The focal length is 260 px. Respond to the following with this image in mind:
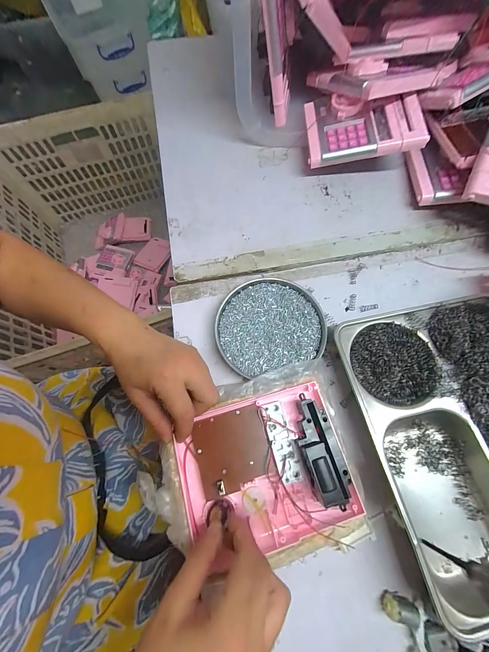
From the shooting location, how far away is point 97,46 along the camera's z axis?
3.392 ft

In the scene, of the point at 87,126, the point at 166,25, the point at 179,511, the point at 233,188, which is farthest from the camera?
the point at 166,25

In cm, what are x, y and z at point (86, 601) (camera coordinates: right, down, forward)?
(-16.7, 29.2, 27.6)

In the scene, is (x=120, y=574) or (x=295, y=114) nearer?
(x=120, y=574)

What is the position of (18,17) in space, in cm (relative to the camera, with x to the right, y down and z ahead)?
(-111.4, -152.4, 128.5)

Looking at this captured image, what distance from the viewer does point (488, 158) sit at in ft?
1.097

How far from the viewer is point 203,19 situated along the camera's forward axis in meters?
1.347

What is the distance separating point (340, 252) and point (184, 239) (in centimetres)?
23.3

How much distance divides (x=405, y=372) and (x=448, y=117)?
0.414 metres

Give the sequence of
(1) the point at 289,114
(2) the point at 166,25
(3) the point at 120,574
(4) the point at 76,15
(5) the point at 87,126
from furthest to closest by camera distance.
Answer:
(2) the point at 166,25, (4) the point at 76,15, (5) the point at 87,126, (1) the point at 289,114, (3) the point at 120,574

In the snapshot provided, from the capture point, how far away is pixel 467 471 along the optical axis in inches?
11.03

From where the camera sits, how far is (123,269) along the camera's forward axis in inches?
42.31

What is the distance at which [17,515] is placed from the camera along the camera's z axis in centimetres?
16.7

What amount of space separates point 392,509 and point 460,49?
0.654m

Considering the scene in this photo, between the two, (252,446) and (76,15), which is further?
(76,15)

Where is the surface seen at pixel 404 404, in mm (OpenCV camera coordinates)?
(174, 85, 283)

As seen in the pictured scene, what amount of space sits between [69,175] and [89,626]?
1316 millimetres

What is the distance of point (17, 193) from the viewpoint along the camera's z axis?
1027 millimetres

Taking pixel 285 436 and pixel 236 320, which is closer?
pixel 285 436

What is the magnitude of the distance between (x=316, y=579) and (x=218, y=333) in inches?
10.95

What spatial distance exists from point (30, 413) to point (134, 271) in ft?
3.129

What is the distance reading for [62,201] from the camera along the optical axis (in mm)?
1124

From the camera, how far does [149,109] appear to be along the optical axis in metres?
0.895
